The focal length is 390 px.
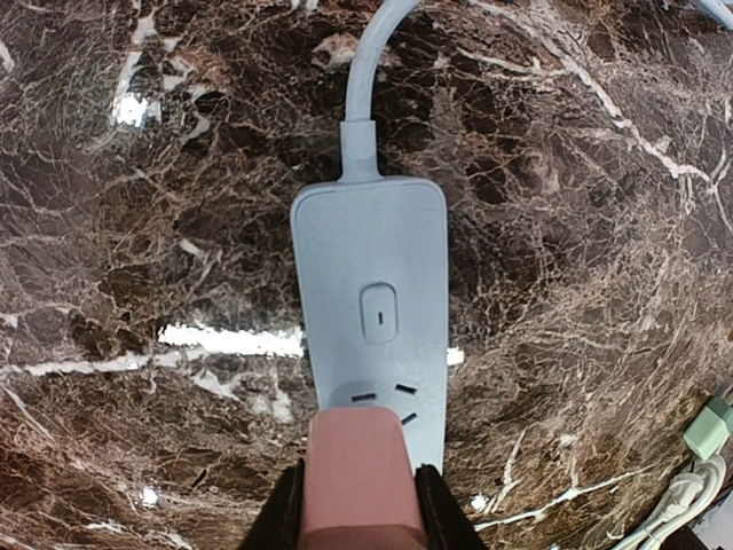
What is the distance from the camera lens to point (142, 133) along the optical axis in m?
0.111

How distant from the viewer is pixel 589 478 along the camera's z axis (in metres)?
0.215

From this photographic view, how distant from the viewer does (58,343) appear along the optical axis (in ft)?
0.423

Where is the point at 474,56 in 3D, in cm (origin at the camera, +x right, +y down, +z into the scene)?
(4.2, -7.7, 12.0)

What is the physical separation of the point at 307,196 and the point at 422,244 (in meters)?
0.035

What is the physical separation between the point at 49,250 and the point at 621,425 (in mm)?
317

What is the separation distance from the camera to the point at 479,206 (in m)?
0.138

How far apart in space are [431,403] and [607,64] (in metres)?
0.156

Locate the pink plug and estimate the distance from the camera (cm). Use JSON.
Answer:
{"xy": [357, 474], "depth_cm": 8.1}

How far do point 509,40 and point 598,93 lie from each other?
0.047 m

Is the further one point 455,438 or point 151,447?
point 455,438

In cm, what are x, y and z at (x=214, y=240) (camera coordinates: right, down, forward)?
(-4.8, -1.2, 12.7)

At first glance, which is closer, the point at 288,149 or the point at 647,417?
the point at 288,149

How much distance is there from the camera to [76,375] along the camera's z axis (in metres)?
0.135

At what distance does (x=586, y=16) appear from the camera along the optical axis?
0.388ft

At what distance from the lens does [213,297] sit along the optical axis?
0.439 ft

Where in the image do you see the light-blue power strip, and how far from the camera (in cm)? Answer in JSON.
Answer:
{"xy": [372, 252], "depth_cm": 10.8}

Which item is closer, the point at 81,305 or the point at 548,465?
the point at 81,305

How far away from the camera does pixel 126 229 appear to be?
12.1 centimetres
